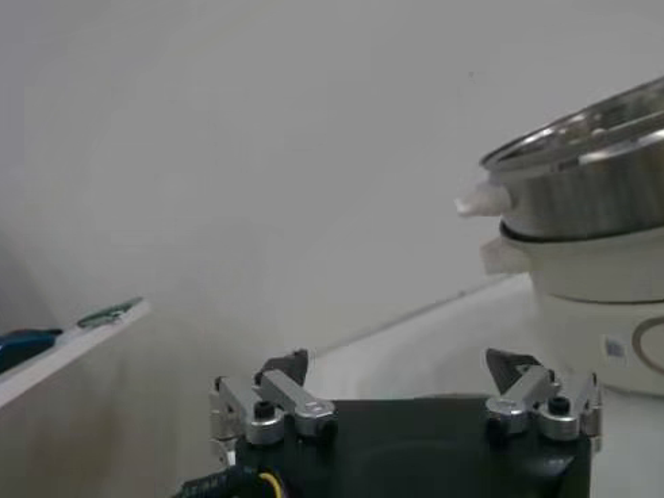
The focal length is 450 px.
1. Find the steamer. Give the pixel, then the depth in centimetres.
(655, 272), 29 cm
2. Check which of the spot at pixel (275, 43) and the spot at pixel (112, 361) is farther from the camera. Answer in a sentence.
The spot at pixel (112, 361) is the more distant one.
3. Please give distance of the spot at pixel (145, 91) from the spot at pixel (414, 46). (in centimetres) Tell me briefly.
Somewhere around 42 cm.
